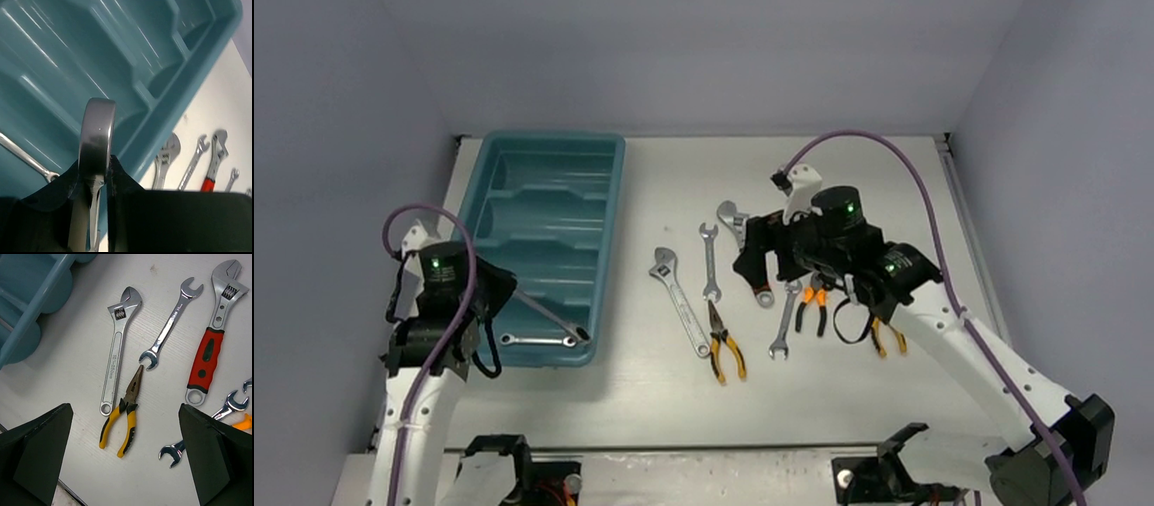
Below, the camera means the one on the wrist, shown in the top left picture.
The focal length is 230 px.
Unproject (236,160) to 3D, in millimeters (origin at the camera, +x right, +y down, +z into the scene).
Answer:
(291, 92, 615)

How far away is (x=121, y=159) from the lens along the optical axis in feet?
1.05

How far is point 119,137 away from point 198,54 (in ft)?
0.65

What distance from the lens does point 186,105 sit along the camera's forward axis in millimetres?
350

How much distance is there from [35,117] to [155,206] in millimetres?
267

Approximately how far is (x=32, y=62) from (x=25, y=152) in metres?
0.12

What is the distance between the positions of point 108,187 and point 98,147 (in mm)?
26

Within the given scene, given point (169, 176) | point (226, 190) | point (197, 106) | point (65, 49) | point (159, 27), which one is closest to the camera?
point (65, 49)

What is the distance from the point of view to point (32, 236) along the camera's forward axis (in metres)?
0.04

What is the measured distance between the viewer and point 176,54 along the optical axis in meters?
0.40

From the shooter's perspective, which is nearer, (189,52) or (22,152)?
(22,152)

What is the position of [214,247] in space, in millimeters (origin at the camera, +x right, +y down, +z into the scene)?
(11, 16, 30)

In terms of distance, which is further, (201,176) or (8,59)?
(201,176)

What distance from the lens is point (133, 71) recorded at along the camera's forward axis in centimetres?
30.9

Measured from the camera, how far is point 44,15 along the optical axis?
0.942ft

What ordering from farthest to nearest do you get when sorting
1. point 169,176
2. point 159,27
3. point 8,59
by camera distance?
point 169,176 > point 159,27 > point 8,59

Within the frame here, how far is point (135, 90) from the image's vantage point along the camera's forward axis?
1.115ft

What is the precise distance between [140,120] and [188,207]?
32.6cm

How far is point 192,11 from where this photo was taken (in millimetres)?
446

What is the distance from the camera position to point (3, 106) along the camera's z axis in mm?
266

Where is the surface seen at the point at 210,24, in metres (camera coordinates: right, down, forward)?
(0.160, -0.192, 0.442)

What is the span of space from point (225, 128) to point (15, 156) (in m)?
0.49
